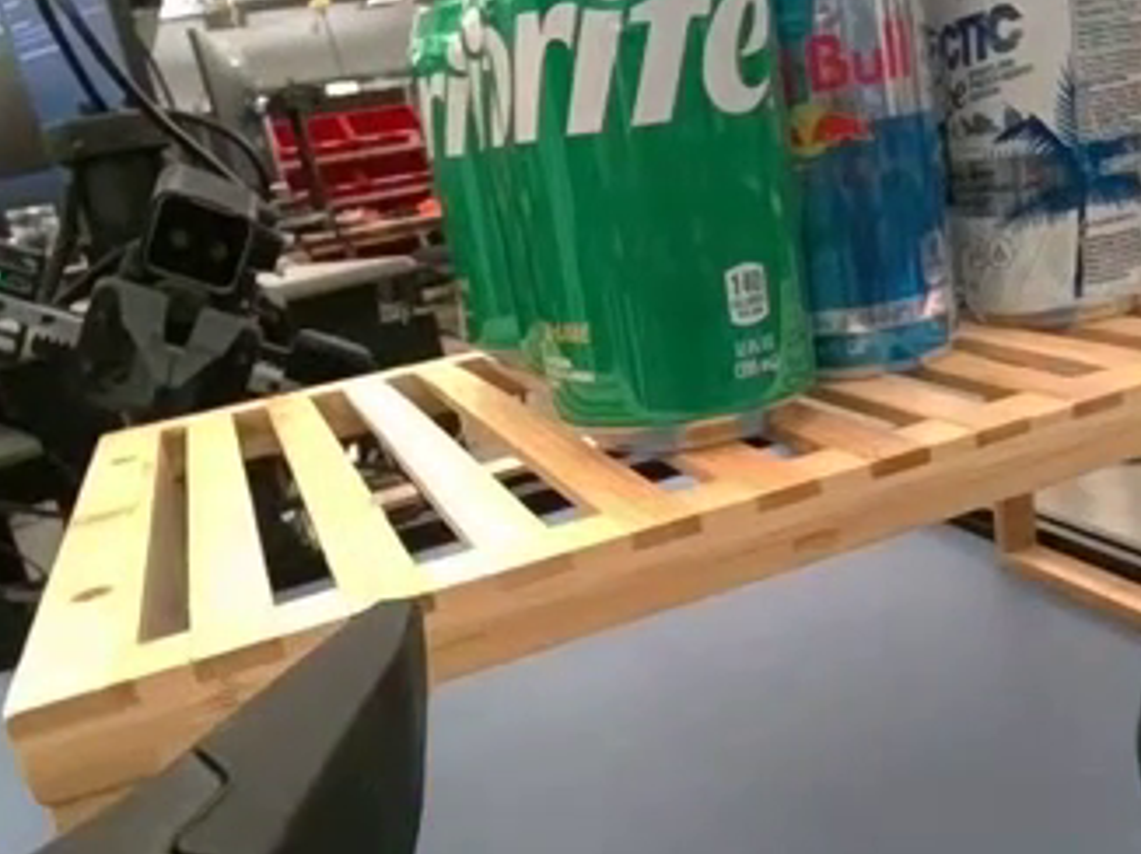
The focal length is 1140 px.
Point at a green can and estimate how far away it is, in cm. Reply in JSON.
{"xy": [617, 33], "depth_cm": 23.6}
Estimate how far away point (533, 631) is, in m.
0.216
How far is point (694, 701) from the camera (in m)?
0.477
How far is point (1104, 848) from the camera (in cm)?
35.2
